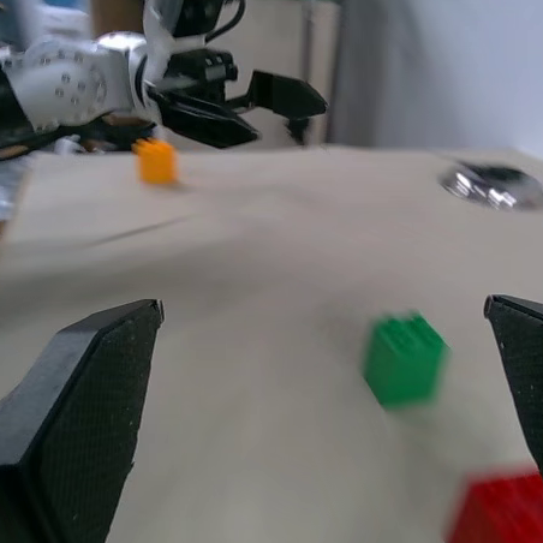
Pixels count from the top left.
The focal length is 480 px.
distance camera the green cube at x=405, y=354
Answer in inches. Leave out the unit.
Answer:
9.9
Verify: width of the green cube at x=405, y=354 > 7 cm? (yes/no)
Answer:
No
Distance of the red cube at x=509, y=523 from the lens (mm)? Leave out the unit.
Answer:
165
